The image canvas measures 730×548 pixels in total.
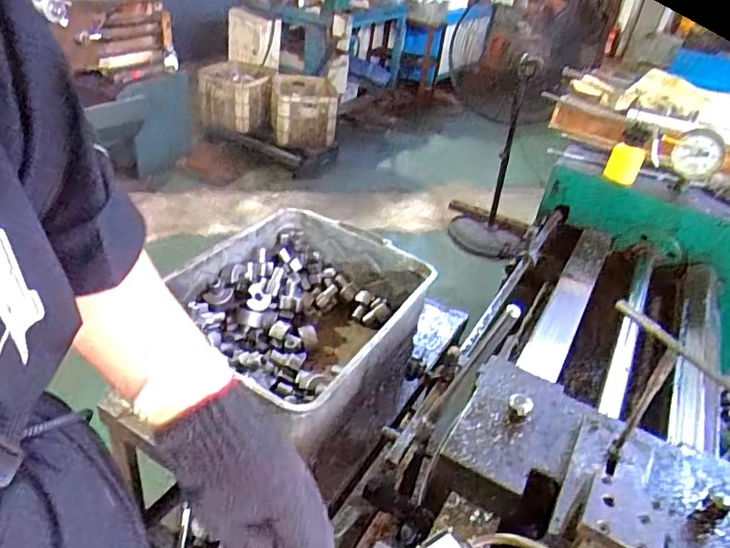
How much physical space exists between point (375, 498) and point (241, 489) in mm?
416

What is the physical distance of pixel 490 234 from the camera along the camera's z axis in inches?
107.83

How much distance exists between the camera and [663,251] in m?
1.194

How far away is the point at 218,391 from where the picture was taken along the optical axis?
369mm

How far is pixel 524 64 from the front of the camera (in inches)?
91.40

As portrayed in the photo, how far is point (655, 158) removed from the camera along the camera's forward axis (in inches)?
47.52

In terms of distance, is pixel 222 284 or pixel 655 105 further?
pixel 655 105

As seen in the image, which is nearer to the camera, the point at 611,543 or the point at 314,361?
the point at 611,543

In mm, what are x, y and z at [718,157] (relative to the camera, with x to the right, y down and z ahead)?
(733, -240, 1160)

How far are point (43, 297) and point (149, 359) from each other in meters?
0.097

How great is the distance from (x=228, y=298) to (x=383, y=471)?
0.345 meters

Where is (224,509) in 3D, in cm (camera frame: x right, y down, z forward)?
(-9.6, 16.1, 37.7)

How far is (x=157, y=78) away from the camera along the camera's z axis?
263.2cm

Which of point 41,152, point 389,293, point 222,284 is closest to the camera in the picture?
point 41,152

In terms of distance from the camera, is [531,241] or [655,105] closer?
[531,241]

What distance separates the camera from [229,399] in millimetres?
366

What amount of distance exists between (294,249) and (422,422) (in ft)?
1.564

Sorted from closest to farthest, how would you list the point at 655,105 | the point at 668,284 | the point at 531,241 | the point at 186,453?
1. the point at 186,453
2. the point at 531,241
3. the point at 668,284
4. the point at 655,105

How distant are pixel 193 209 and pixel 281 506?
264.0cm

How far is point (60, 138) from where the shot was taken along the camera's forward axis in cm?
30.8

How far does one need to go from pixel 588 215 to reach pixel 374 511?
869 millimetres

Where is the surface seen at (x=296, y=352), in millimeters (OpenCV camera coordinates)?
(-104, 119, 834)

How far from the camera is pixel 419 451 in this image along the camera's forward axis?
0.646 meters
